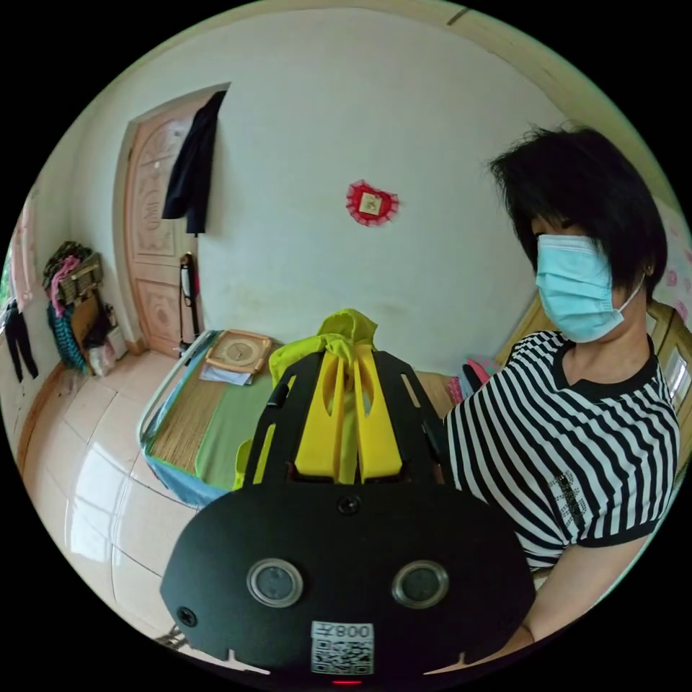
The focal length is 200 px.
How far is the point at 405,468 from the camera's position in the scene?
0.063m

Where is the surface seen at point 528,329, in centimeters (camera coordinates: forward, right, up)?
(133.1, 155.6, 19.7)

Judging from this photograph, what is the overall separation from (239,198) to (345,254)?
0.770 meters

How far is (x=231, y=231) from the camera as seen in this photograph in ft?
3.416

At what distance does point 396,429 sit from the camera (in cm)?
7.5

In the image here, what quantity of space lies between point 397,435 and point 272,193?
4.467 ft

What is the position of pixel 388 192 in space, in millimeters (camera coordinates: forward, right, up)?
(936, 231, 912)

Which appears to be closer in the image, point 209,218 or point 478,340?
point 209,218

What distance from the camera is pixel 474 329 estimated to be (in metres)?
1.490

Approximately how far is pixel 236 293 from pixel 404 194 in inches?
50.62

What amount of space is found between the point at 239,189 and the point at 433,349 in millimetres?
1839

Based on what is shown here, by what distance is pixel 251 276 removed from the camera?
1236 millimetres

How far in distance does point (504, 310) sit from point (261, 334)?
1.985 metres

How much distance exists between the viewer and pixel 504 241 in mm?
1045

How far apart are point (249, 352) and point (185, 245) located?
967 millimetres

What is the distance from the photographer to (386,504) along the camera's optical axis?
47 mm

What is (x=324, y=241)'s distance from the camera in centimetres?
111.5

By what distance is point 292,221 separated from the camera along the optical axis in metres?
1.036

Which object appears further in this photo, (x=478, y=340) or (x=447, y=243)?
(x=478, y=340)

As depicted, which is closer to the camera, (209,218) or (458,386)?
(209,218)

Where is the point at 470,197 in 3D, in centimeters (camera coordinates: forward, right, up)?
(90.5, 76.0, 96.3)
